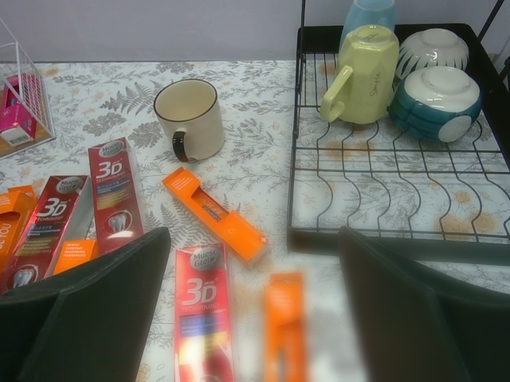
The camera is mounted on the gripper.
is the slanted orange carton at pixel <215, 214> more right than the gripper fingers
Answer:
No
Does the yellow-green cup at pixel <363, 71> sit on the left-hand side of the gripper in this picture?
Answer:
No
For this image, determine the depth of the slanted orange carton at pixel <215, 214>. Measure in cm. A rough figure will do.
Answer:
About 38 centimetres
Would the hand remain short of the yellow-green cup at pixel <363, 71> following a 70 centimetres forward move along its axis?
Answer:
No
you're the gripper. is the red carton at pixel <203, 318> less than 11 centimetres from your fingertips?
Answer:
No
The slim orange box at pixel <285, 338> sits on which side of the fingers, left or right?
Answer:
Right
